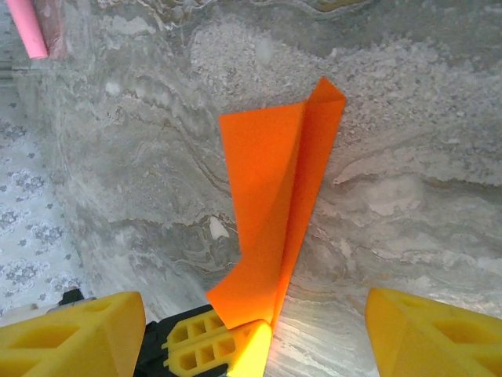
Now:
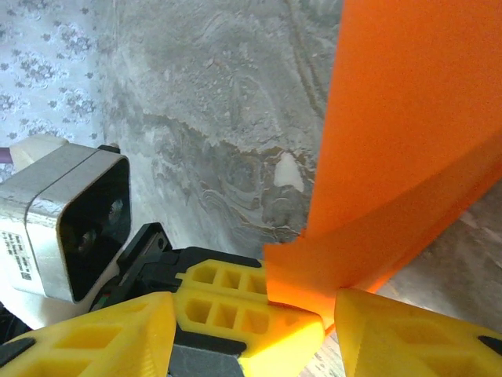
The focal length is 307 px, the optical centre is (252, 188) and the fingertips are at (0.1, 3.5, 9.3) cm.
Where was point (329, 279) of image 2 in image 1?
[256, 291]
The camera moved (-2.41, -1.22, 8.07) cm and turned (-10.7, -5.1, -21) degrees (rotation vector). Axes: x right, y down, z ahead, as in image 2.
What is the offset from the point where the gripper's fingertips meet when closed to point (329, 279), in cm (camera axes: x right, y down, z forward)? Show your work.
Same point in image 1: (256, 291)
Lens distortion: small
Without the rotation = (256, 291) rotated by (10.7, 5.1, 21) degrees = (257, 231)
Parallax in x = 257 - 329 = -72 px
Pixels from centre = 257 - 252 = 5 px
Depth = (focal length · move right - pixels from centre · move ahead) / parallax = (307 · (-2.41) - 5 · 8.07) / (-72) = (-739.87 - 40.35) / (-72) = -780.22 / (-72) = 10.8 cm
Right of the camera = (x - centre x) · depth / focal length = (329 - 252) · 10.8 / 307 = 2.7 cm
Down from the camera = (y - centre y) · depth / focal length = (279 - 188) · 10.8 / 307 = 3.2 cm
Offset = (right, down, depth) - fingertips = (2.7, 3.2, 10.8) - (0.1, 3.5, 9.3) = (2.6, -0.3, 1.5) cm
Would closing now pinch that exact spot? maybe
